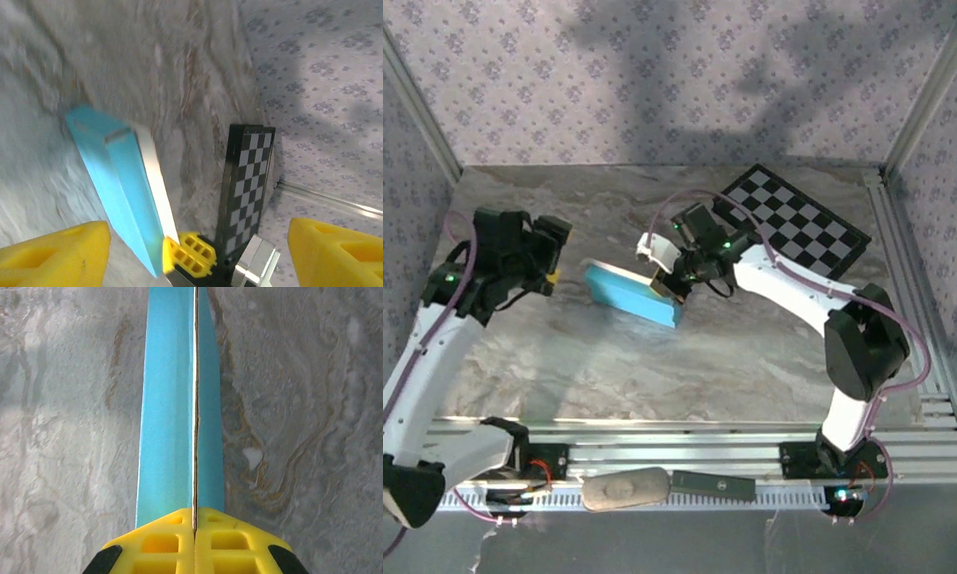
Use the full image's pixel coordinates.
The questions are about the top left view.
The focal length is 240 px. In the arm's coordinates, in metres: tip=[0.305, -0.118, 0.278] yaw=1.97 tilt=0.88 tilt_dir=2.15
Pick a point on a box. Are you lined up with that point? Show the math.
Box: at (117, 179)
Where the gripper would land if it went straight down: (14, 129)
Error right in the image ≈ 0.045 m
Error up in the image ≈ -0.037 m
Image right, in the arm's axes = (cos(yaw), sin(yaw)) = (cos(1.97), sin(1.97)) = (-0.389, 0.921)
Image up, in the arm's axes = (-sin(yaw), cos(yaw)) = (-0.921, -0.389)
Move = error right × image right + error up × image up = 0.045 × (-0.389, 0.921) + (-0.037) × (-0.921, -0.389) = (0.017, 0.056) m
Goal = tip + move = (0.305, -0.118) + (0.017, 0.056) = (0.322, -0.062) m
Length of the move = √(0.017² + 0.056²) = 0.059 m
Lined up (within 0.02 m)? 0.059 ≥ 0.02, so no
